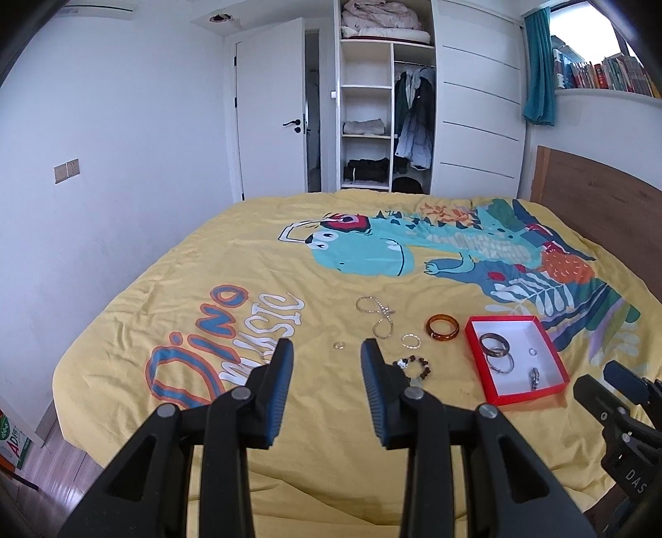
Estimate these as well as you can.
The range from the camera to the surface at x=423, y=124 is 5ft.
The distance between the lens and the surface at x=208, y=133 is 6ft.
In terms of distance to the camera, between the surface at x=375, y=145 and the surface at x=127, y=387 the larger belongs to the surface at x=375, y=145.
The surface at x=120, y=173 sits 4ft from the camera.
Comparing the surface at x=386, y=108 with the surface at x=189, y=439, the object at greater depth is the surface at x=386, y=108.
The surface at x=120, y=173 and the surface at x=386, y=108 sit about 7ft from each other.
